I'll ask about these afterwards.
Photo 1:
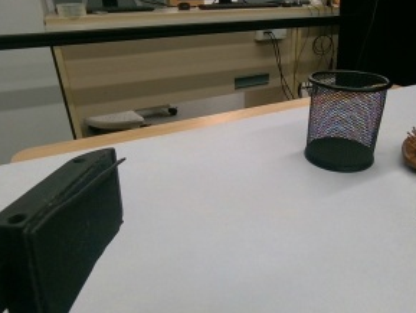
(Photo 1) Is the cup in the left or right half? right
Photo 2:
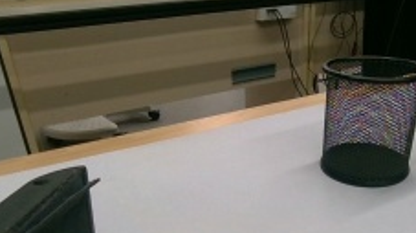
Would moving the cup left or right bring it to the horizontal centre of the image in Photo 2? left
